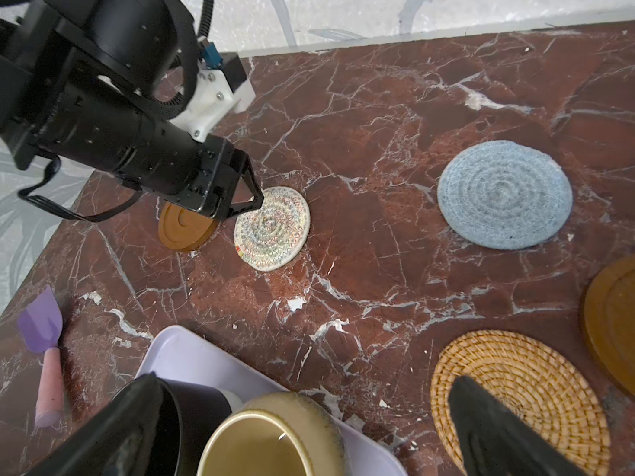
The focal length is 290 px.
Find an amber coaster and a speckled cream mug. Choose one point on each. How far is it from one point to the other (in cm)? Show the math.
Amber coaster: pixel (185, 228), depth: about 41.9 cm
Speckled cream mug: pixel (298, 438), depth: about 18.2 cm
Gap across the image: about 20.0 cm
Depth gap = 41.9 - 18.2 = 23.7 cm
Total distance = sqrt(gap across the image^2 + depth gap^2) = sqrt(20.0^2 + 23.7^2) = 31.0 cm
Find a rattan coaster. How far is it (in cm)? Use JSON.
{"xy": [511, 364], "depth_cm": 22.3}
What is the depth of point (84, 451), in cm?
6.4
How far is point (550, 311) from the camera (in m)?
0.231
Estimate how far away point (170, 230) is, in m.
0.430
